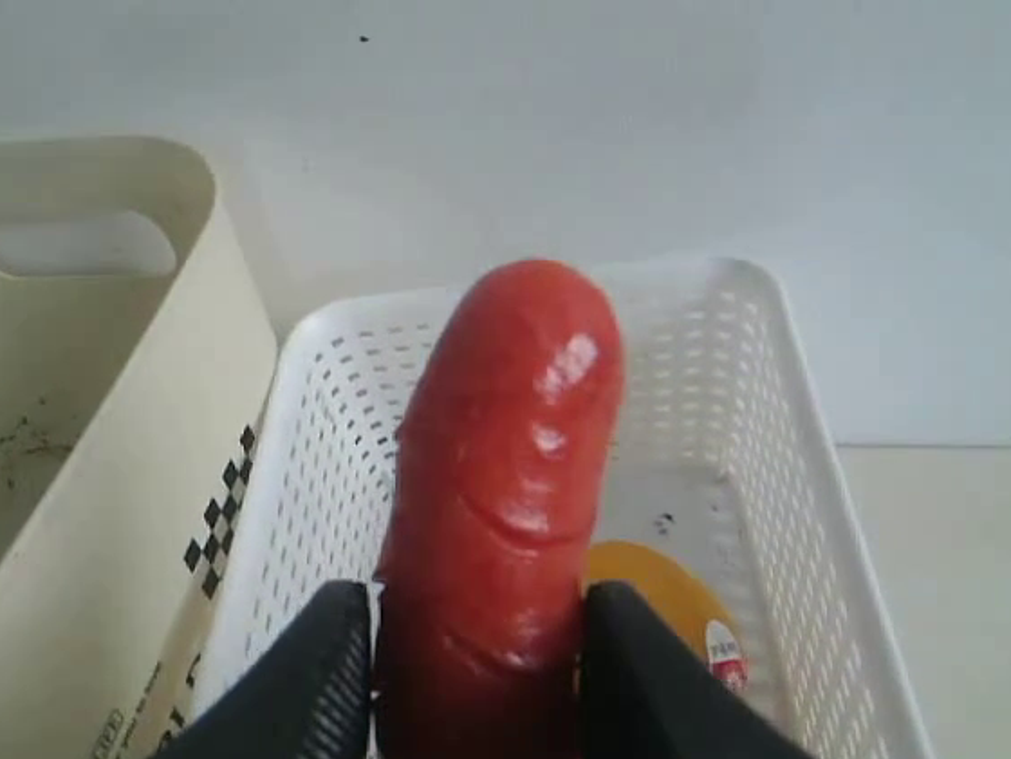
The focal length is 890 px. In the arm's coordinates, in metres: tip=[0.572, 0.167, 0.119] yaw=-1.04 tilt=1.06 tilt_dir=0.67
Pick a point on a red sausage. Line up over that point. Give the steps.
Red sausage: pixel (502, 490)
Going straight down, the gripper lands at: (483, 648)
Error right in the picture ≈ 0.007 m
Error up in the picture ≈ 0.005 m
Picture right, in the arm's axes = (cos(yaw), sin(yaw)) = (cos(-1.04), sin(-1.04)) = (0.506, -0.862)
Picture up, in the arm's axes = (-sin(yaw), cos(yaw)) = (0.862, 0.506)
Move = error right · picture right + error up · picture up = 0.007 · (0.506, -0.862) + 0.005 · (0.862, 0.506) = (0.008, -0.004) m
New position = tip + move = (0.572, 0.167) + (0.008, -0.004) = (0.580, 0.163) m
Distance to move = √(0.008² + (-0.004)²) = 0.009 m
Lined up before moving (within 0.02 m)? 0.009 < 0.02, so yes
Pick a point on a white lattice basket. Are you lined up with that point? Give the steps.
White lattice basket: pixel (764, 470)
Going straight down, the gripper lands at: (483, 648)
Error right in the picture ≈ 0.061 m
Error up in the picture ≈ 0.101 m
Picture right, in the arm's axes = (cos(yaw), sin(yaw)) = (cos(-1.04), sin(-1.04)) = (0.506, -0.862)
Picture up, in the arm's axes = (-sin(yaw), cos(yaw)) = (0.862, 0.506)
Move = error right · picture right + error up · picture up = 0.061 · (0.506, -0.862) + 0.101 · (0.862, 0.506) = (0.118, -0.001) m
New position = tip + move = (0.572, 0.167) + (0.118, -0.001) = (0.690, 0.166) m
Distance to move = √(0.118² + (-0.001)²) = 0.118 m
Lined up (within 0.02 m)? 0.118 ≥ 0.02, so no
